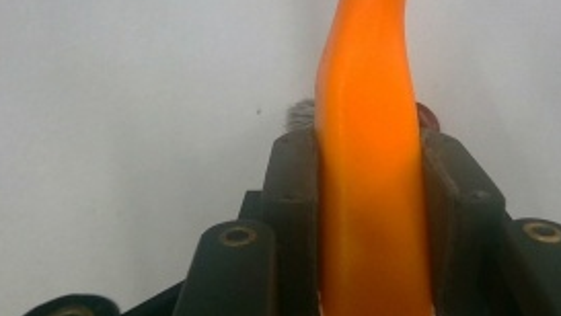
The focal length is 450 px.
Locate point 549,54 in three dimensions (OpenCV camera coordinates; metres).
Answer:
(0.099, -0.038, 0.155)

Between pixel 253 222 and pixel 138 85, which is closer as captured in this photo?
pixel 253 222

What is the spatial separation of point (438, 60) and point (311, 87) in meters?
0.048

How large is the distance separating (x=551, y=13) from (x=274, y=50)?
107mm

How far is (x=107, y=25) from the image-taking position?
0.637 feet

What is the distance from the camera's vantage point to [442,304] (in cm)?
7.8

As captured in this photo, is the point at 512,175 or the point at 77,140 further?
the point at 77,140

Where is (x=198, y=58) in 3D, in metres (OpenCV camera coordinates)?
(-0.031, -0.039, 0.181)

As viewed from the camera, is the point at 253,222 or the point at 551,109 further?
the point at 551,109

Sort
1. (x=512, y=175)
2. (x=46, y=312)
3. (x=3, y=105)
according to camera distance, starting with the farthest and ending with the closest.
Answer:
1. (x=3, y=105)
2. (x=512, y=175)
3. (x=46, y=312)

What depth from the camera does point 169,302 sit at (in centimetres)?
7.2

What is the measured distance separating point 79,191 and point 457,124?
0.139 meters

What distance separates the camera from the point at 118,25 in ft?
0.634

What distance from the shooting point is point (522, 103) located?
15.1cm

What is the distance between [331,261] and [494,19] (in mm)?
129

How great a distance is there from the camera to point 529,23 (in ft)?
0.525

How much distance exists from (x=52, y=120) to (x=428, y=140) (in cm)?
15.0

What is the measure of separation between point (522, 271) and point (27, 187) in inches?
6.79

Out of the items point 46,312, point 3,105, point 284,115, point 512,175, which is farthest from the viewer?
point 3,105

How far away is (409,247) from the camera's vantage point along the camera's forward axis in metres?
0.082

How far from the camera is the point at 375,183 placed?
82mm

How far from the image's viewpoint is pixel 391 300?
0.080 metres

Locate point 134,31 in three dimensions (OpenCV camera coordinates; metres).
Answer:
(-0.059, -0.051, 0.191)
